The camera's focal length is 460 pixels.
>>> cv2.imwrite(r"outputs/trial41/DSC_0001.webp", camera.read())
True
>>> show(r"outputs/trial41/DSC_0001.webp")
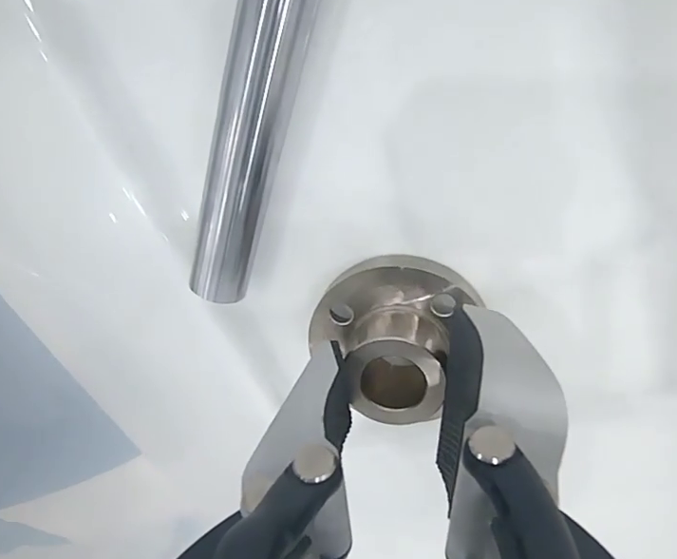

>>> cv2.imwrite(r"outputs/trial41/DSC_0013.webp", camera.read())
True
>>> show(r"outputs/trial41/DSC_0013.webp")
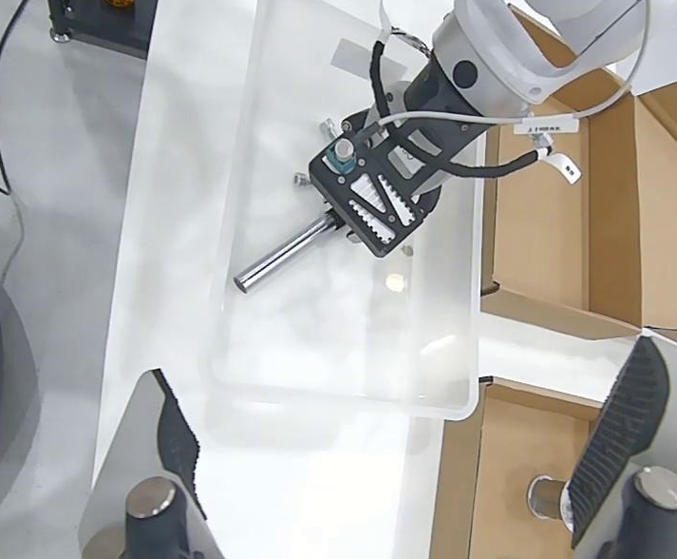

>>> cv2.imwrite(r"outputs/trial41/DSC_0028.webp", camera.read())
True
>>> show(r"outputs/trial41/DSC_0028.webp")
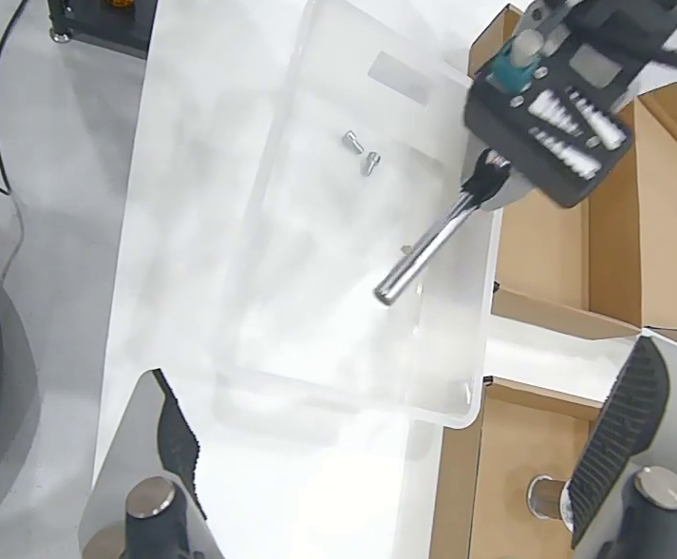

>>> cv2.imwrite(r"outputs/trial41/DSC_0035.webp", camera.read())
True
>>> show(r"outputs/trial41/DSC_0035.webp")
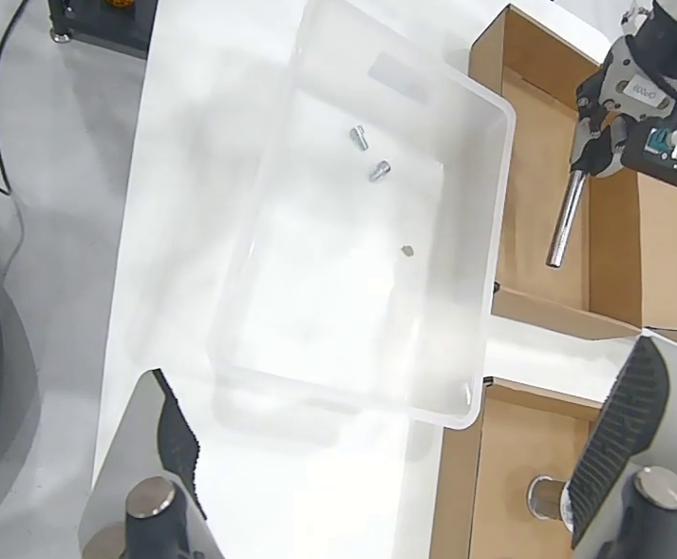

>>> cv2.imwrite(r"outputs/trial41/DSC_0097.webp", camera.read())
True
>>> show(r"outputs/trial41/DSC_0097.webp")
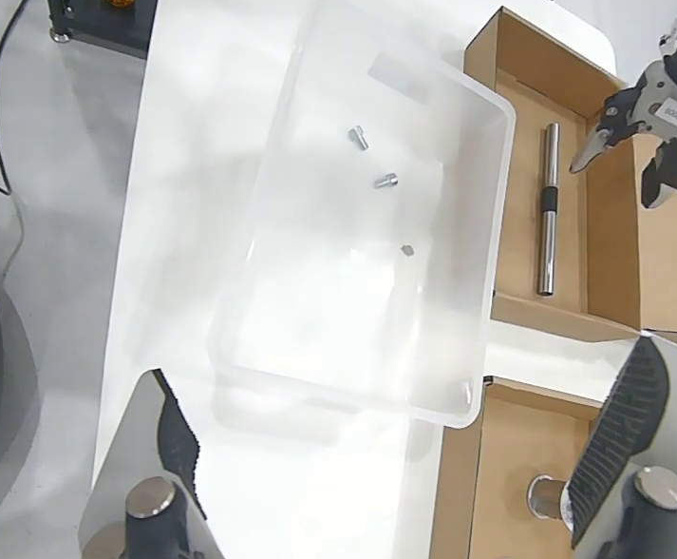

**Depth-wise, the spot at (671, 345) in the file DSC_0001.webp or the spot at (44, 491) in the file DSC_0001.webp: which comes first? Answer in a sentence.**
Of the spot at (671, 345) in the file DSC_0001.webp and the spot at (44, 491) in the file DSC_0001.webp, the lower depth value goes to the spot at (671, 345) in the file DSC_0001.webp.

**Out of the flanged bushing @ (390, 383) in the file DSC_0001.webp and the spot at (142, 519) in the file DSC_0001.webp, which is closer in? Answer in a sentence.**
For the flanged bushing @ (390, 383) in the file DSC_0001.webp versus the spot at (142, 519) in the file DSC_0001.webp, closer to the camera is the flanged bushing @ (390, 383) in the file DSC_0001.webp.

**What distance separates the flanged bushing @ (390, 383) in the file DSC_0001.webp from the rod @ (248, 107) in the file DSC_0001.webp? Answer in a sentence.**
In the real scene, the flanged bushing @ (390, 383) in the file DSC_0001.webp and the rod @ (248, 107) in the file DSC_0001.webp are separated by 3.3 inches, point to point.

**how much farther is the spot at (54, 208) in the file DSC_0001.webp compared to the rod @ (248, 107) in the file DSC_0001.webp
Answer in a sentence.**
The extra depth of the spot at (54, 208) in the file DSC_0001.webp over the rod @ (248, 107) in the file DSC_0001.webp is 1.5 inches.

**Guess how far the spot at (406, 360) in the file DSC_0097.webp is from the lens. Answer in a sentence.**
The camera is separated from the spot at (406, 360) in the file DSC_0097.webp by 16.1 inches.

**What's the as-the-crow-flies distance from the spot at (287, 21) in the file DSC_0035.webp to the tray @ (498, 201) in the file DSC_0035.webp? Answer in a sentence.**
The distance separating the spot at (287, 21) in the file DSC_0035.webp and the tray @ (498, 201) in the file DSC_0035.webp is roughly 9.9 inches.

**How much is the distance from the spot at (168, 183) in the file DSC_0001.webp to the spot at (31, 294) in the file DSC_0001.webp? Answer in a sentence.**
The actual distance between the spot at (168, 183) in the file DSC_0001.webp and the spot at (31, 294) in the file DSC_0001.webp is close to 2.7 inches.

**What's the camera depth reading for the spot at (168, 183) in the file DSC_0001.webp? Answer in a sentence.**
The range from the camera to the spot at (168, 183) in the file DSC_0001.webp is 5.9 inches.

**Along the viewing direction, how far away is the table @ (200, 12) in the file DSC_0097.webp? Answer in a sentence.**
The table @ (200, 12) in the file DSC_0097.webp appears at a camera distance of 15.7 inches.

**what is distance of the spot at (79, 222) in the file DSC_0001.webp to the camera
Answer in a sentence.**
The camera depth at the spot at (79, 222) in the file DSC_0001.webp is 6.2 inches.

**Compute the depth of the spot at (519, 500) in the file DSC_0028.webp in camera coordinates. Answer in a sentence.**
Seen from the camera, the spot at (519, 500) in the file DSC_0028.webp lies at a depth of 15.8 inches.

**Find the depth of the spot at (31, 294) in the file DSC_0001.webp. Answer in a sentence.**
The estimated depth of the spot at (31, 294) in the file DSC_0001.webp from the camera is 6.8 inches.

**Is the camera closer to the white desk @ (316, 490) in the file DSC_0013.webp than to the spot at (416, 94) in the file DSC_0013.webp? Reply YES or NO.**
NO

